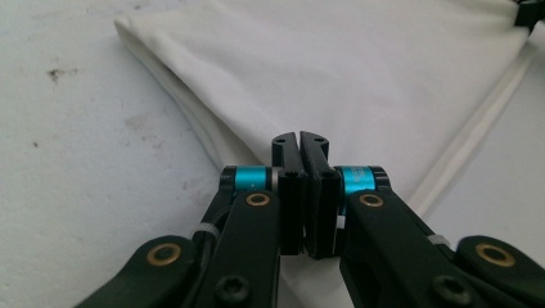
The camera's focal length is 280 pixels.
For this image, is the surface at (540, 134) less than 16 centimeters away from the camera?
no
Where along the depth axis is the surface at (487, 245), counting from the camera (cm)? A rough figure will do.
approx. 6 centimeters
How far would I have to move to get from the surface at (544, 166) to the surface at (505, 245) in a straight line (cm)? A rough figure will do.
approx. 18 centimeters
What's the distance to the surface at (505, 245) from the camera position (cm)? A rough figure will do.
approx. 6 centimeters
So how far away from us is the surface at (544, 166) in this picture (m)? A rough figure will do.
approx. 0.19 meters
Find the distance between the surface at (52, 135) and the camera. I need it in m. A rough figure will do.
approx. 0.12 meters
